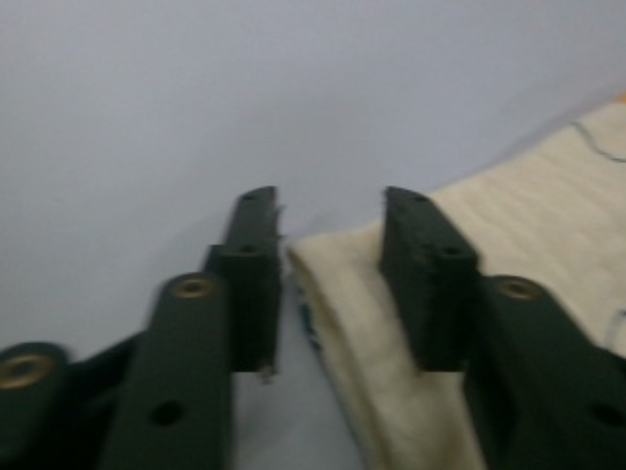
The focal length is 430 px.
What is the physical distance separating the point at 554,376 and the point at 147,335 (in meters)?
0.057

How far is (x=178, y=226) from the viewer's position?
0.121 metres

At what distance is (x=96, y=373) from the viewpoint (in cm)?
6.6

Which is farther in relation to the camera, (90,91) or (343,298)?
(90,91)

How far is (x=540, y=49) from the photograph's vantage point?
0.148m

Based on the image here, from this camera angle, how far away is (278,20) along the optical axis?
15.8 cm

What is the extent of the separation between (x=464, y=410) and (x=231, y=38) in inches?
5.55

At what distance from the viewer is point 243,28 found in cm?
15.7

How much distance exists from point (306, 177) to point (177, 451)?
3.63 inches

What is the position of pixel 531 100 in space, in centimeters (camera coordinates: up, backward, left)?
(4.3, -13.8, -7.0)

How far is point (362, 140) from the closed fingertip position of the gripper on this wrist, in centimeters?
3.9

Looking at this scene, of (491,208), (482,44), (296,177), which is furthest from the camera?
(482,44)

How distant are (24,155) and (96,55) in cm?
4.7

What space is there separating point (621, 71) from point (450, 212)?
0.300ft

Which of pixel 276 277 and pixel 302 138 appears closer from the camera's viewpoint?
pixel 276 277

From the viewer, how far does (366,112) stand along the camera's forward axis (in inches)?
5.42

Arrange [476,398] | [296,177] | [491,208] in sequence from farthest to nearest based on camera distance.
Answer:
[296,177], [491,208], [476,398]

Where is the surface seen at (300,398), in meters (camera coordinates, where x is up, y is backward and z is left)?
(-0.039, -0.100, 0.003)

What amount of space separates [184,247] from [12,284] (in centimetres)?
4.8

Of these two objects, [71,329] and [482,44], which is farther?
[482,44]

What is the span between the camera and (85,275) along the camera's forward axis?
11.5 cm

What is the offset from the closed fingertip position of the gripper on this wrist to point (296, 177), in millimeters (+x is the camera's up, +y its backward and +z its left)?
(19, -16, 12)

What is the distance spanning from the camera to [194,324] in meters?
0.065

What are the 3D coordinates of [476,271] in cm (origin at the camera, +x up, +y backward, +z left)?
(-0.6, -7.7, -2.9)

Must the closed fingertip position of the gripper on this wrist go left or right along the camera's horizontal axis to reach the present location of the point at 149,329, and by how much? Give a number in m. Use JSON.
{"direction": "left", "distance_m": 0.032}

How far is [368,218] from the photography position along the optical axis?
12.1 cm

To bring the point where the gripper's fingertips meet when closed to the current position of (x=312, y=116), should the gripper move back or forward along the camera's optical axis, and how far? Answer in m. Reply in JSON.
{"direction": "forward", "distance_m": 0.026}
